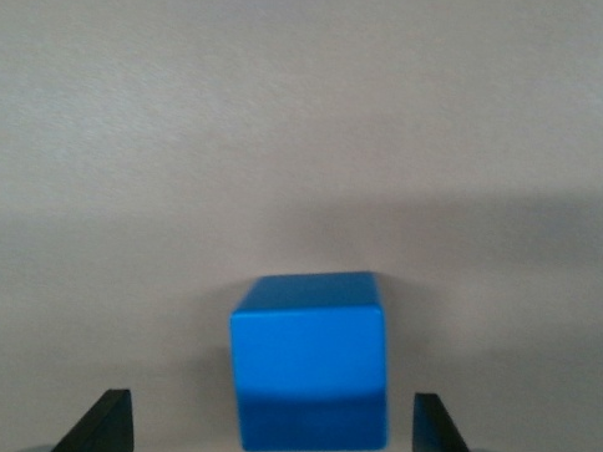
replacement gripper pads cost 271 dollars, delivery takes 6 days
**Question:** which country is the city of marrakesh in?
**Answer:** morocco

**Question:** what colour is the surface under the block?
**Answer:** greyish beige

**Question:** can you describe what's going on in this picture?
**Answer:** a plain blue block sits on a smooth, greyish beige surface with soft shadows around it. two dark gripper tips poke in at the bottom edge, one on either side of the block. the rest of the surface looks empty.

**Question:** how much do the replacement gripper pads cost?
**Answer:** the replacement gripper pads cost 271 dollars.

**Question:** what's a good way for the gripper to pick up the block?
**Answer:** squeeze it gently by opposite sides

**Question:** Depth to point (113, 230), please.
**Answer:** 7.9 in

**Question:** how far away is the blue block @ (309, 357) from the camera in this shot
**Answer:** 5.9 in

